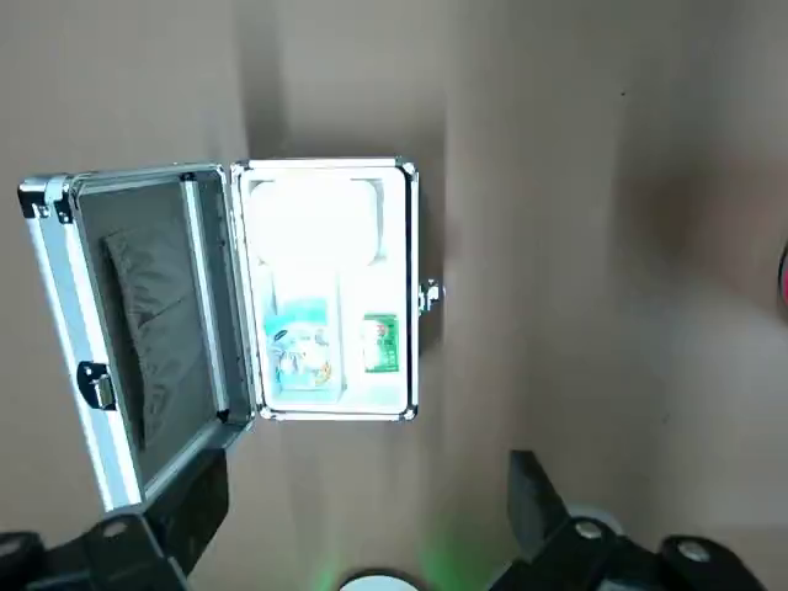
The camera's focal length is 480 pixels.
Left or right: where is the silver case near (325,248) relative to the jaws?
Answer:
Left
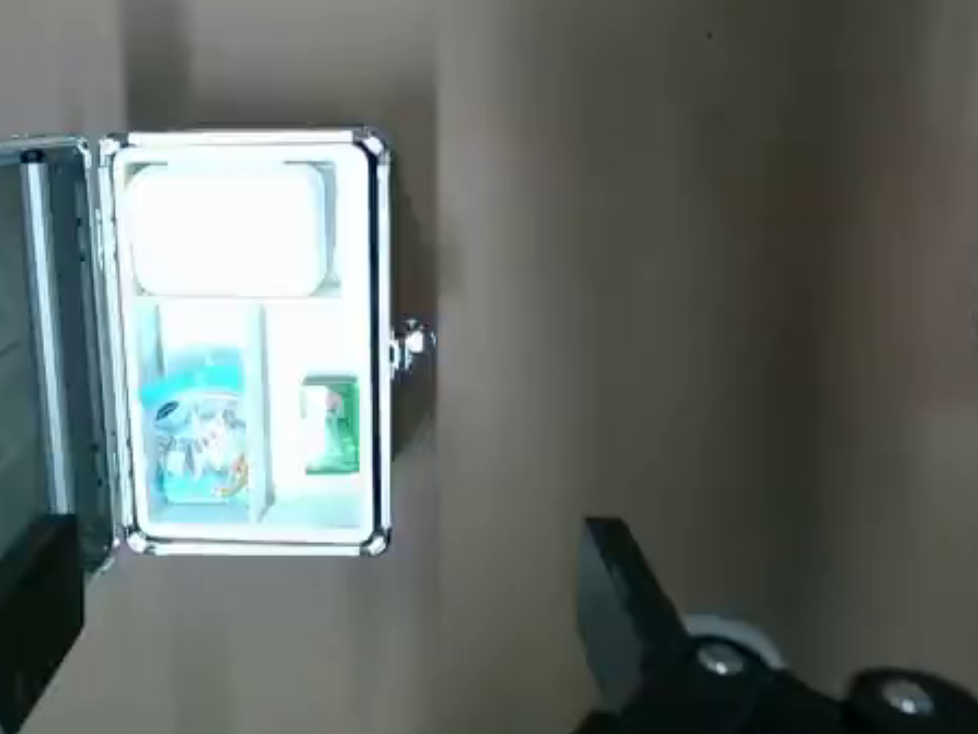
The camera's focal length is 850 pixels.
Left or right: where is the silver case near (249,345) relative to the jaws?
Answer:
Left
